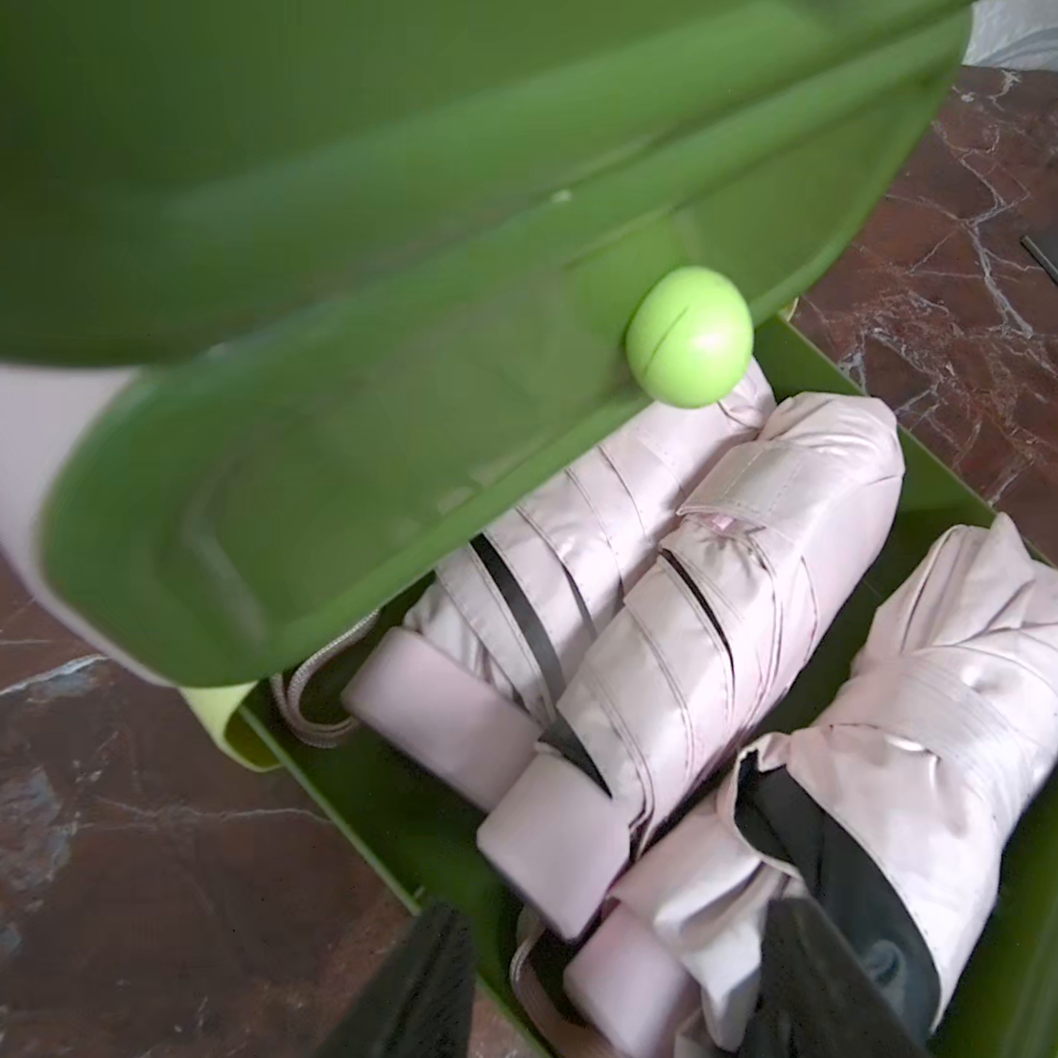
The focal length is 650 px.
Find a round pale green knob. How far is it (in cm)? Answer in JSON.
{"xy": [689, 333], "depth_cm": 10.6}
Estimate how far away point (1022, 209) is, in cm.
40.7
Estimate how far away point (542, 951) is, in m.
0.148
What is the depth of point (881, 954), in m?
0.129
